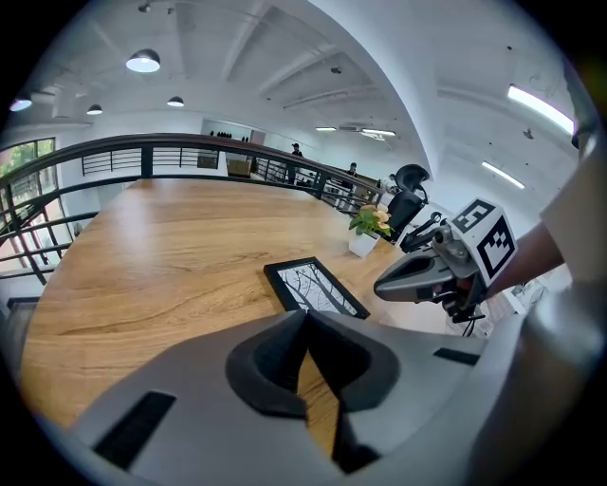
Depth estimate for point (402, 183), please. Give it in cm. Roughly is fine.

Looks like 68 centimeters.

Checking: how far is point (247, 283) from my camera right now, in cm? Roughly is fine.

Depth: 20 centimeters.

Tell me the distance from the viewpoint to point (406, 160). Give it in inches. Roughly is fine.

About 148 inches.

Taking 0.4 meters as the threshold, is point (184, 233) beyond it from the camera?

No

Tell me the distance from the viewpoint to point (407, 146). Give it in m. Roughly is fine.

Point (407, 146) sits about 3.53 meters away.

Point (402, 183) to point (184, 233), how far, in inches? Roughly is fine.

It's about 38 inches.

